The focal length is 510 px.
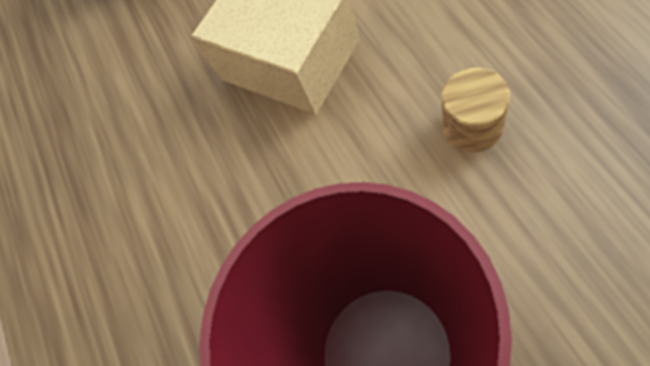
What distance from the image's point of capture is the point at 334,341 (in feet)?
0.739

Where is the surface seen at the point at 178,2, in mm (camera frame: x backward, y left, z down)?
(-336, 93, -115)

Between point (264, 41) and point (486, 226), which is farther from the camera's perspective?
point (264, 41)

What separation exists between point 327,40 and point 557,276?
158mm

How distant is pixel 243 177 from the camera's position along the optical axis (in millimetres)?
274

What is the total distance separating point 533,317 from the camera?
0.699ft

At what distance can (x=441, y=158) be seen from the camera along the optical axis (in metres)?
0.252

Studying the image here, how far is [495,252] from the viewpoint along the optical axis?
0.228 meters

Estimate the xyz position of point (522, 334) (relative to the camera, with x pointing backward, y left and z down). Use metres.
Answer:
(-0.212, -0.085, 0.065)

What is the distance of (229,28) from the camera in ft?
0.865

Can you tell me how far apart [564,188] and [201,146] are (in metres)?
0.191

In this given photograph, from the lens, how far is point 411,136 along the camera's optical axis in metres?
0.261

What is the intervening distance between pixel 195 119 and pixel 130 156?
4.2 cm

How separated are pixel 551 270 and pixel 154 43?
0.264 metres

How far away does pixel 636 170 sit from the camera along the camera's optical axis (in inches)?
8.95

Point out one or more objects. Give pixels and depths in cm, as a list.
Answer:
- cylinder [474, 109]: 22.7 cm
- box [279, 36]: 25.5 cm
- cup [355, 327]: 22.5 cm

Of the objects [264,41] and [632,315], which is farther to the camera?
[264,41]
